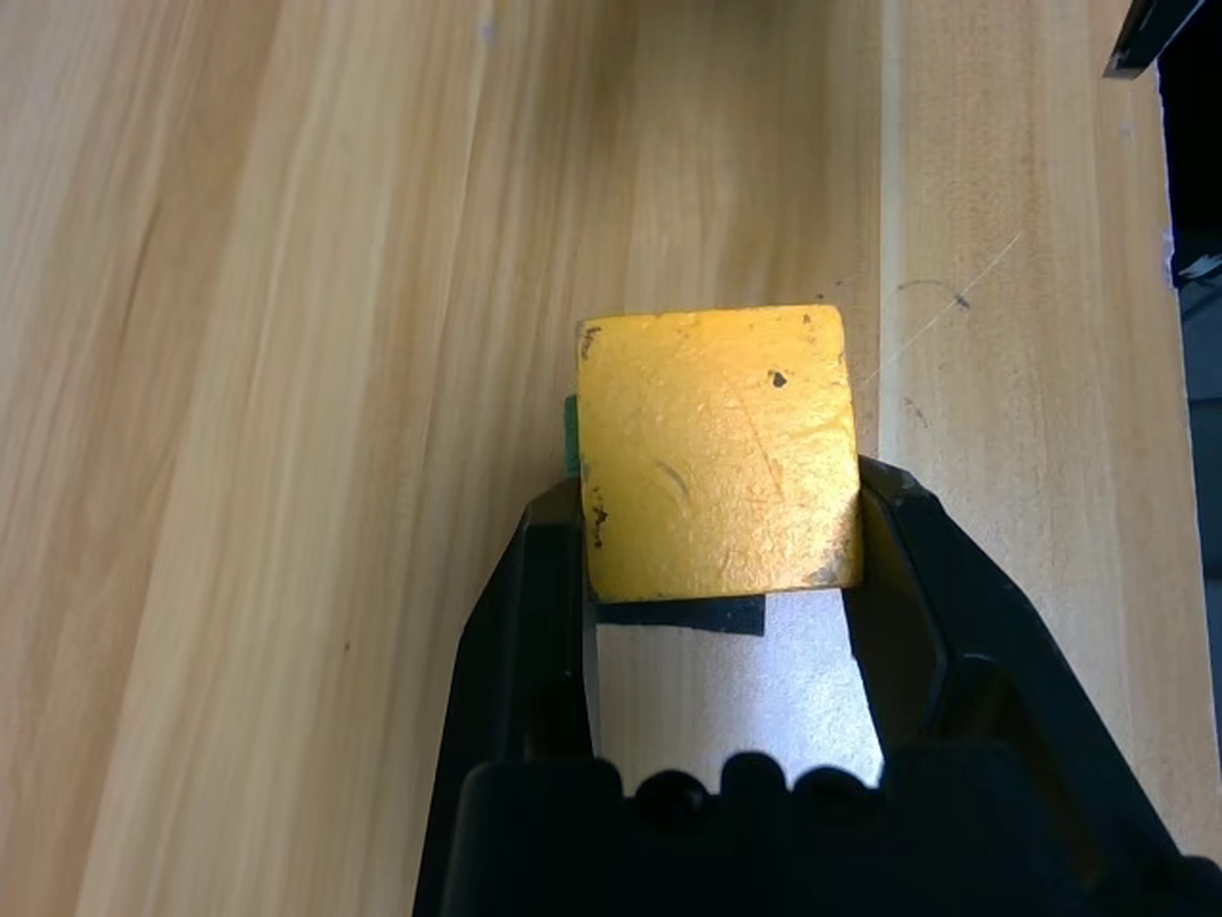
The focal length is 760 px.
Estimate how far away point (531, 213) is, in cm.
25.2
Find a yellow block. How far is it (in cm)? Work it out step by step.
Pixel: (715, 415)
Edge pixels: (710, 313), (727, 595)
Apparent size = √((727 − 710)² + (595 − 313)²) = 283 px
True size ≈ 4.1 cm
Distance = focal length × true size ÷ apparent size = 760 × 4.1 ÷ 283 = 11.0 cm
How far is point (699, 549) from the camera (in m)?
0.108
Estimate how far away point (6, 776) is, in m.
0.220
